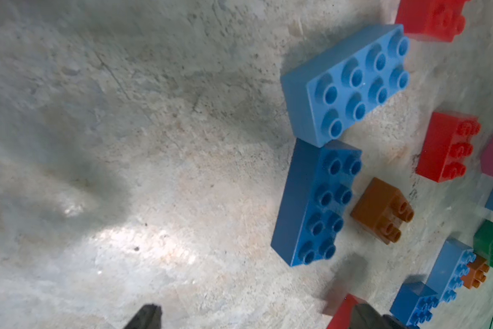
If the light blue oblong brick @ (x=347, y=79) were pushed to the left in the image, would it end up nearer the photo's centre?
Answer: Yes.
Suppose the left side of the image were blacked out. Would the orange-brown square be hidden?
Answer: No.
